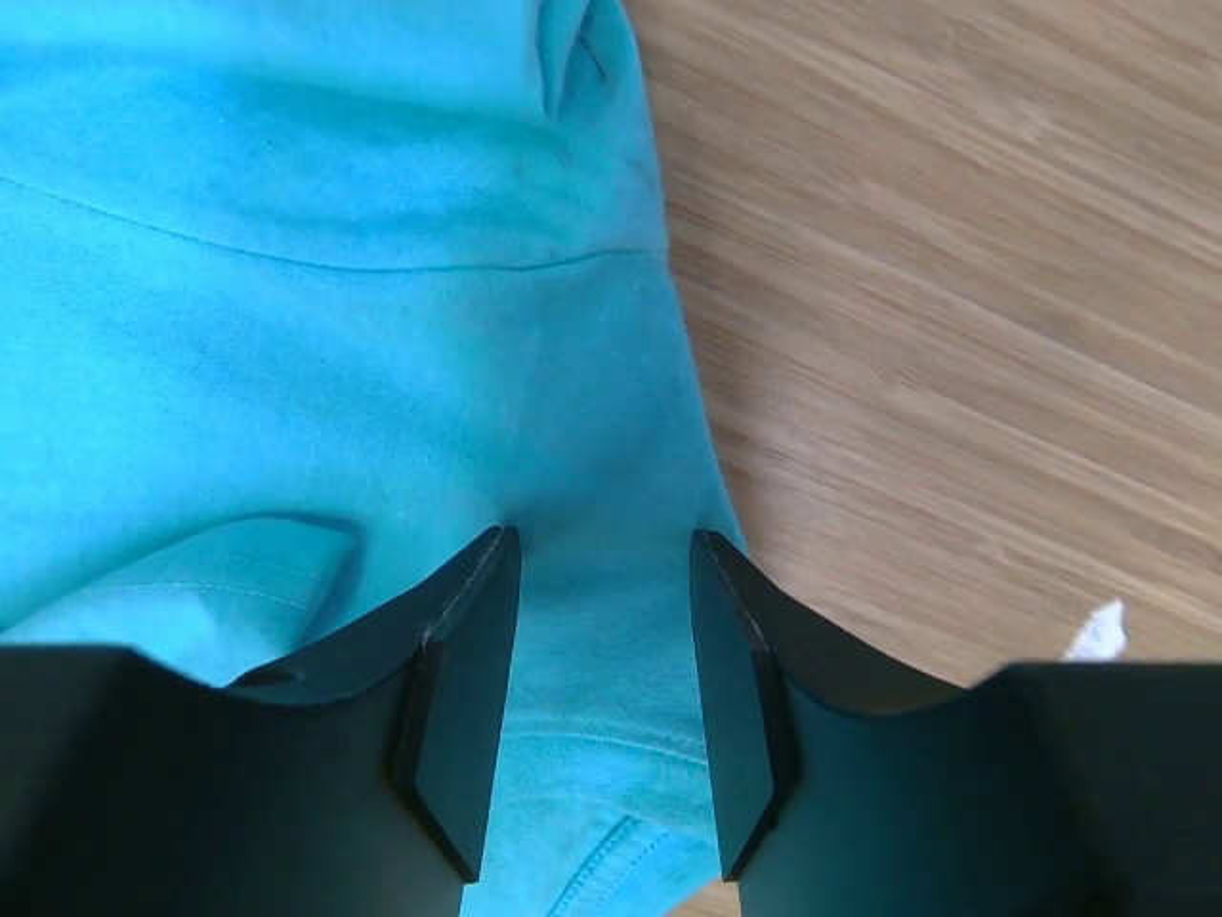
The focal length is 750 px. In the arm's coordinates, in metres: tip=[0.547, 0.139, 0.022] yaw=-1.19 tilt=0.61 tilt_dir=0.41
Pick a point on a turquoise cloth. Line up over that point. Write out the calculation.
Turquoise cloth: pixel (340, 310)
Going straight down, the gripper lands at: (599, 546)
Gap right in the picture ≈ -0.047 m
Gap up in the picture ≈ 0.046 m
Picture right, in the arm's axes = (cos(yaw), sin(yaw)) = (cos(-1.19), sin(-1.19)) = (0.372, -0.928)
Picture up, in the arm's axes = (-sin(yaw), cos(yaw)) = (0.928, 0.372)
Move = gap right · picture right + gap up · picture up = -0.047 · (0.372, -0.928) + 0.046 · (0.928, 0.372) = (0.025, 0.061) m
Target = tip + move = (0.547, 0.139) + (0.025, 0.061) = (0.572, 0.200) m
Distance to move = √(0.025² + 0.061²) = 0.066 m
Lined up already (within 0.02 m)? 0.066 ≥ 0.02, so no
